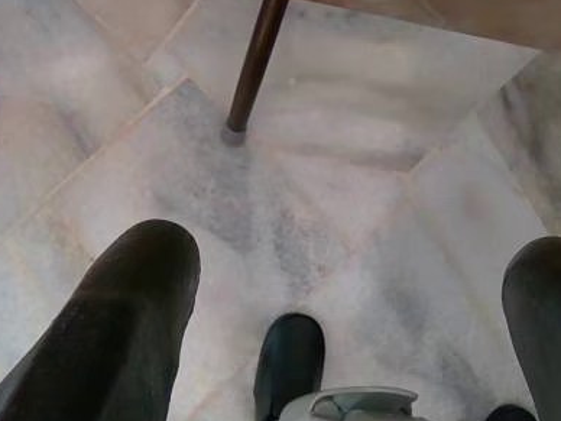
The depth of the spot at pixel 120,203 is 65.0 cm.
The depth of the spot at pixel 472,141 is 69.1 cm.
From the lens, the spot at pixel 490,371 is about 66.6 cm away.
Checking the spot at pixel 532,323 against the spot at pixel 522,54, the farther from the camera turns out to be the spot at pixel 522,54.
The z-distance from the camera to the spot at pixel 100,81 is 66.2 cm.
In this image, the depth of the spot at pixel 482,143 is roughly 69.2 cm.
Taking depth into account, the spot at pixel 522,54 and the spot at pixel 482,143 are 12.4 cm apart.
